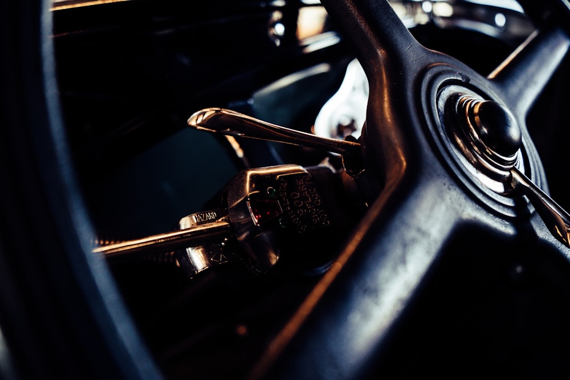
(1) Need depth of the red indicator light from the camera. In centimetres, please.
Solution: Seen from the camera, the red indicator light lies at a depth of 36.5 centimeters.
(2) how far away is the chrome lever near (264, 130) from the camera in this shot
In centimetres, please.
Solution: The z-distance from the camera to the chrome lever near (264, 130) is 36.8 centimeters.
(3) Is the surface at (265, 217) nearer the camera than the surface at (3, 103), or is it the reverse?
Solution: From the camera's viewpoint, the closer of the surface at (265, 217) and the surface at (3, 103) is the surface at (3, 103).
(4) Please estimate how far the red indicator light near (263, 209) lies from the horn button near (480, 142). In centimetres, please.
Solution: The distance of the red indicator light near (263, 209) from the horn button near (480, 142) is about 13.3 centimeters.
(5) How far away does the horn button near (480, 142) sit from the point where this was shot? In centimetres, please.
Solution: The horn button near (480, 142) lies at roughly 37.8 centimeters from the camera.
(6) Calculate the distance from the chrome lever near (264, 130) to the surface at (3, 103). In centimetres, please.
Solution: The distance from the chrome lever near (264, 130) to the surface at (3, 103) is 14.6 centimeters.
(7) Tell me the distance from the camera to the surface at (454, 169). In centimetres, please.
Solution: Relative to the camera, the surface at (454, 169) sits at a depth of 35.9 centimeters.
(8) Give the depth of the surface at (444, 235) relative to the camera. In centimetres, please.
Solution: The range from the camera to the surface at (444, 235) is 34.7 centimeters.
